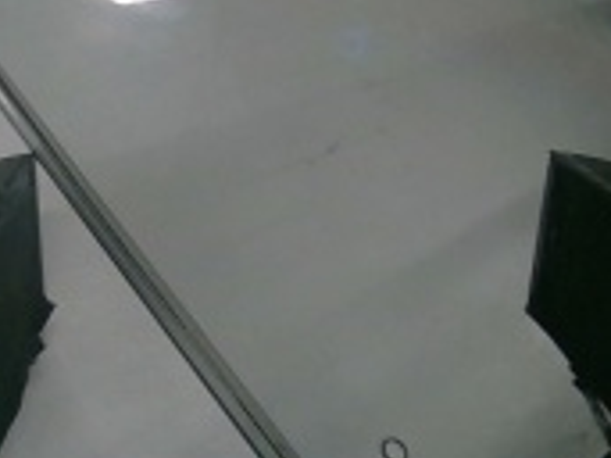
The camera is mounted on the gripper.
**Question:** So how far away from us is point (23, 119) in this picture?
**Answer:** 11.5 centimeters

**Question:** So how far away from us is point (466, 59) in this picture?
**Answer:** 18.7 centimeters

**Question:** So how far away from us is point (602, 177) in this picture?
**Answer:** 9.2 centimeters

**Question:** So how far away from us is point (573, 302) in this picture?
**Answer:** 9.6 centimeters

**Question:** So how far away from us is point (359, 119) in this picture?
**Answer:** 15.8 centimeters

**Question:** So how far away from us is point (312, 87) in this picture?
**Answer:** 15.4 centimeters

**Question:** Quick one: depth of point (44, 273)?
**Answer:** 10.6 centimeters

